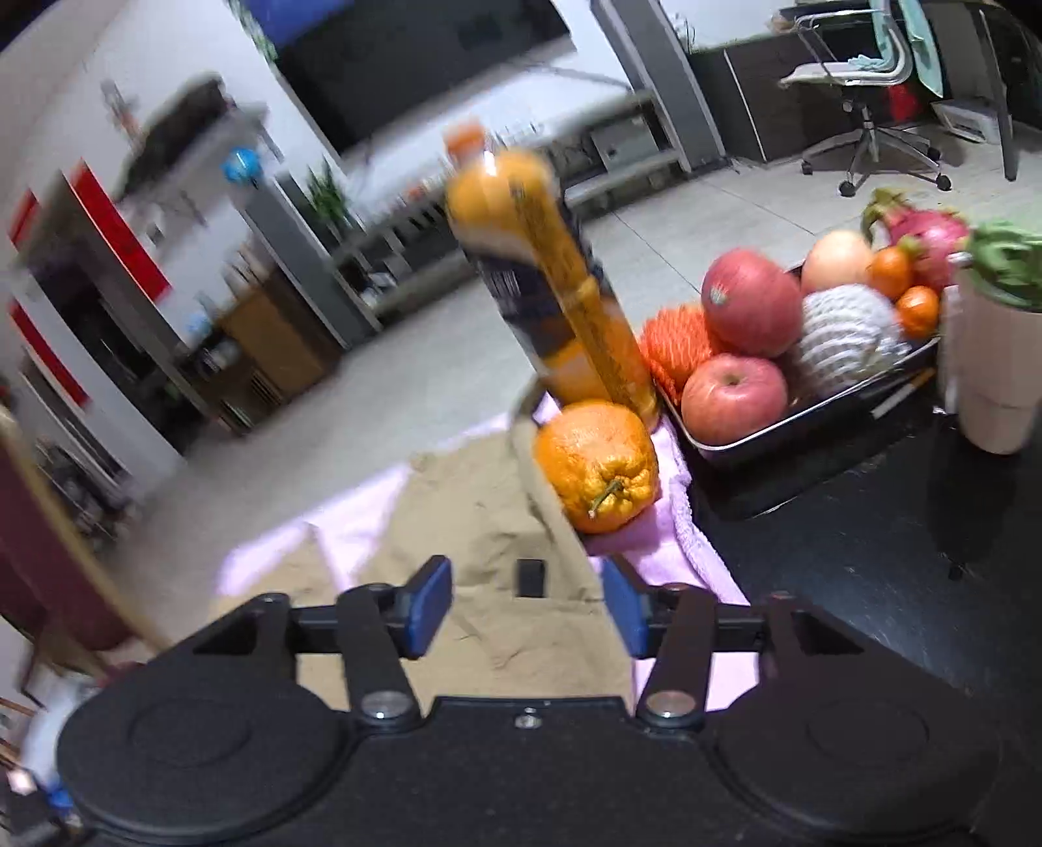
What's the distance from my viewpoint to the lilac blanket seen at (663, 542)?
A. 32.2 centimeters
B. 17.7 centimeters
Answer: A.
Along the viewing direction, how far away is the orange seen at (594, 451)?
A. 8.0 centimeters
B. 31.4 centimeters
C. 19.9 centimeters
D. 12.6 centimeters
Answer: B.
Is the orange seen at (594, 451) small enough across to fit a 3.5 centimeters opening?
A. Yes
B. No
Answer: B.
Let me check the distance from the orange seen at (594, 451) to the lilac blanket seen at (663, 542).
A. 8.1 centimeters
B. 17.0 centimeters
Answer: A.
